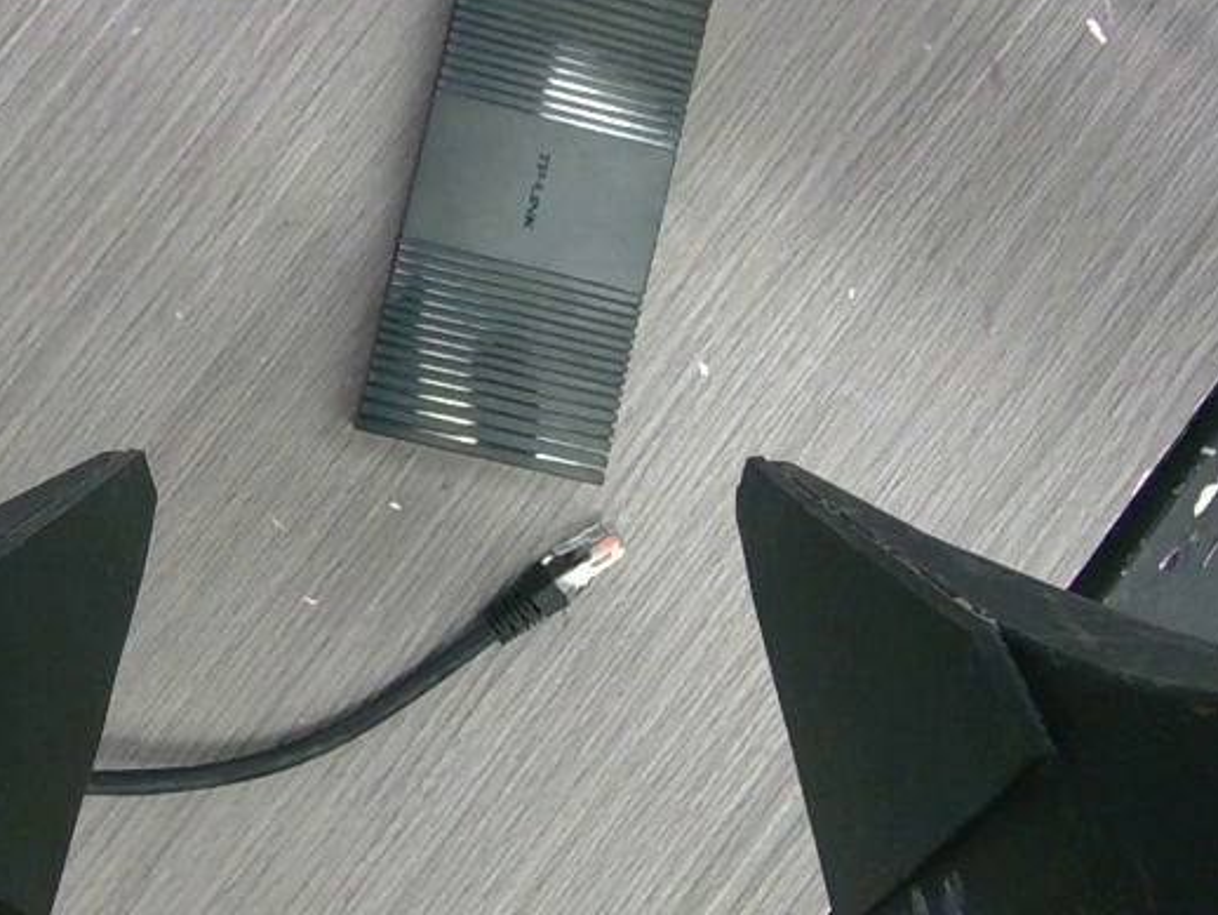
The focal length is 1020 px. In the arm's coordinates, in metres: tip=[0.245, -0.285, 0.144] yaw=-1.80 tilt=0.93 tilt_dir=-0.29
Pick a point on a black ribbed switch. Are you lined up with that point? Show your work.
Black ribbed switch: at (581, 8)
Spot straight below the gripper: (411, 447)
Offset right in the picture ≈ 0.044 m
Offset up in the picture ≈ 0.113 m
Picture right, in the arm's axes = (cos(yaw), sin(yaw)) = (cos(-1.80), sin(-1.80)) = (-0.227, -0.974)
Picture up, in the arm's axes = (-sin(yaw), cos(yaw)) = (0.974, -0.227)
Move = offset right × picture right + offset up × picture up = 0.044 × (-0.227, -0.974) + 0.113 × (0.974, -0.227) = (0.100, -0.069) m
Goal = tip + move = (0.245, -0.285) + (0.100, -0.069) = (0.345, -0.354) m
Length of the move = √(0.100² + (-0.069)²) = 0.121 m
Lined up (within 0.02 m)? 0.121 ≥ 0.02, so no
